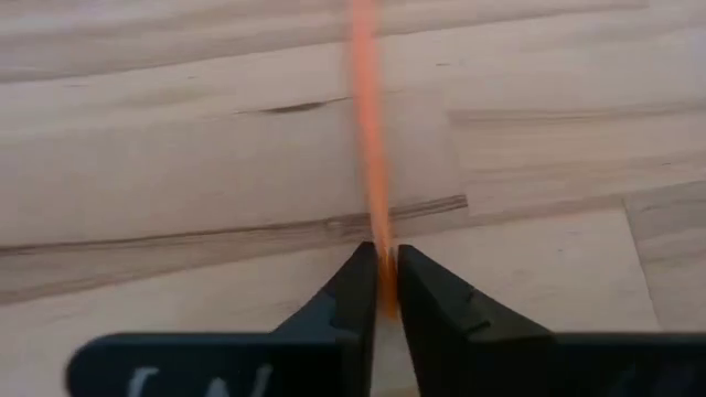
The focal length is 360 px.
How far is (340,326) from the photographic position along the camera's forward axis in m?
0.061

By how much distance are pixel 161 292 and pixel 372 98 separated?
83mm

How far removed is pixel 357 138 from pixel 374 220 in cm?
2.5

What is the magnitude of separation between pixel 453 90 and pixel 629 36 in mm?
68

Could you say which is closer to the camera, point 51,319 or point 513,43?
point 51,319

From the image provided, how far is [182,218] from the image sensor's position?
10.2cm

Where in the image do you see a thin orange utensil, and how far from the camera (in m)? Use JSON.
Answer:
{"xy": [370, 131], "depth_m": 0.109}

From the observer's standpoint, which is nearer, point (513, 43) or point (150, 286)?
point (150, 286)

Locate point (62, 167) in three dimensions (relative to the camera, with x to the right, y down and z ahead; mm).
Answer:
(-85, -10, 103)

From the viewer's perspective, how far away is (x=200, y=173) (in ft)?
0.342

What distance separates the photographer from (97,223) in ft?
0.331

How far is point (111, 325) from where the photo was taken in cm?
9.8

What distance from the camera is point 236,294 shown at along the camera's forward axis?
100 millimetres

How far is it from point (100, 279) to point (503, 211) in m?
0.122

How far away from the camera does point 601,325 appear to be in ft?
0.357

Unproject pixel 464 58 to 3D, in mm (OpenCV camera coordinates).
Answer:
(36, -47, 118)

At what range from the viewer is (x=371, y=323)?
8.0 centimetres
